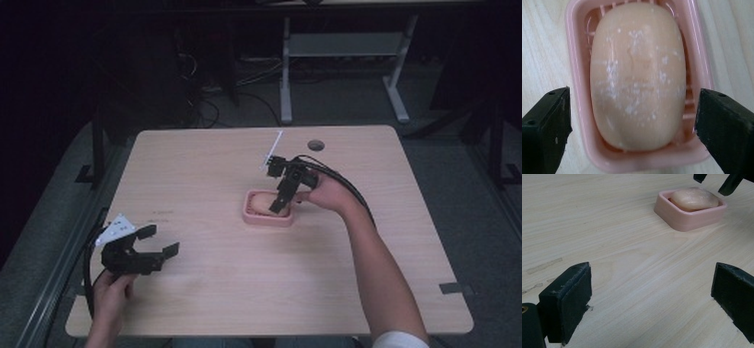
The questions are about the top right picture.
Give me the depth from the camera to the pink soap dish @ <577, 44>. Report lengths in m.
About 0.126 m.
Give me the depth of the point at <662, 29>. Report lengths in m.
About 0.118 m.
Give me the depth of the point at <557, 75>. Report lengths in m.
About 0.157 m.
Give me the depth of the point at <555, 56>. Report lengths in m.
About 0.158 m.
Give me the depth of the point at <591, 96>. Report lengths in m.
About 0.124 m.
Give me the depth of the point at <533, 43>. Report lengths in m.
About 0.158 m.
